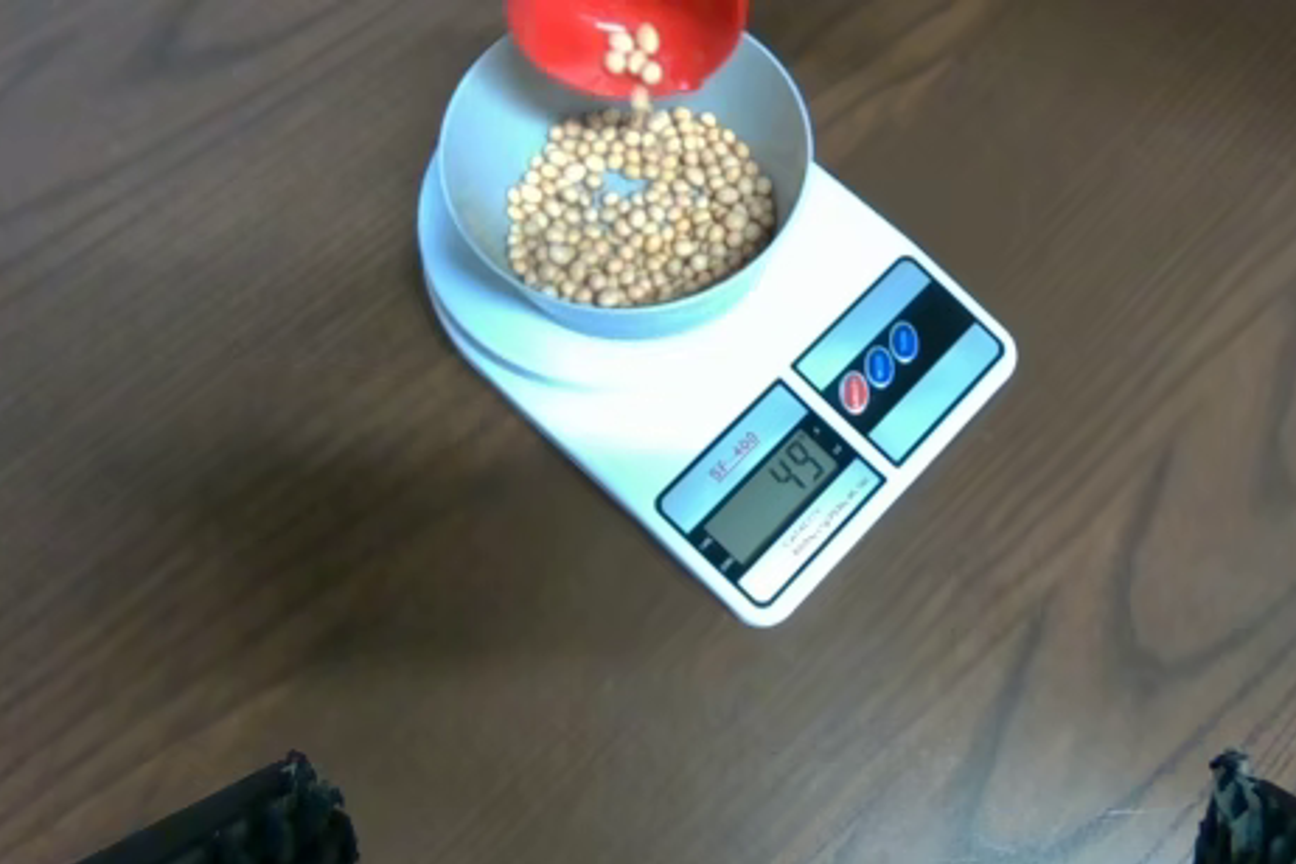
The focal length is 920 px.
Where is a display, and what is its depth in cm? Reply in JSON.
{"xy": [800, 467], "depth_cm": 33.7}
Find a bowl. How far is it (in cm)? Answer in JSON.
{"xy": [506, 108], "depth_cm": 31.7}
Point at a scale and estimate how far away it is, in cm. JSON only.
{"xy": [756, 424], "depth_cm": 33.7}
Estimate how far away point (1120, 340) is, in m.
0.379
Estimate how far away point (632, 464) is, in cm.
32.8
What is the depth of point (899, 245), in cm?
36.2
